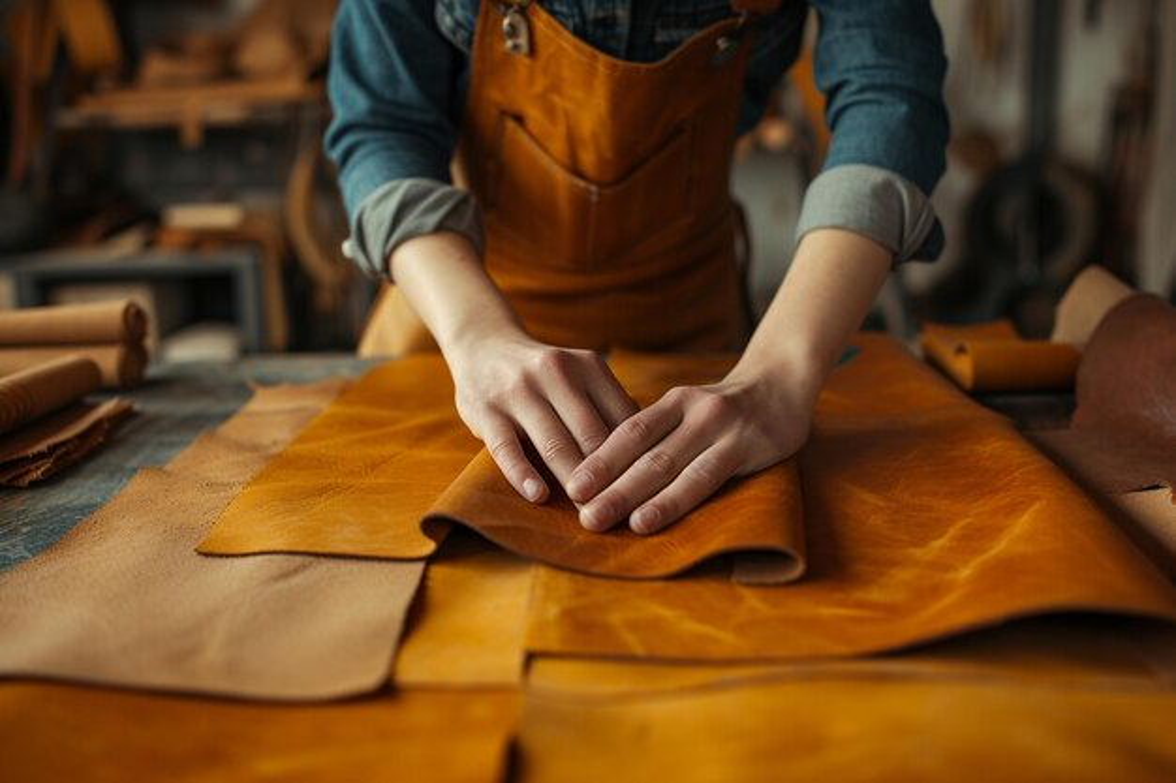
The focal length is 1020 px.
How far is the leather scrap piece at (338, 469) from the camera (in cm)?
95.7
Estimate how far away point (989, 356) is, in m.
1.31
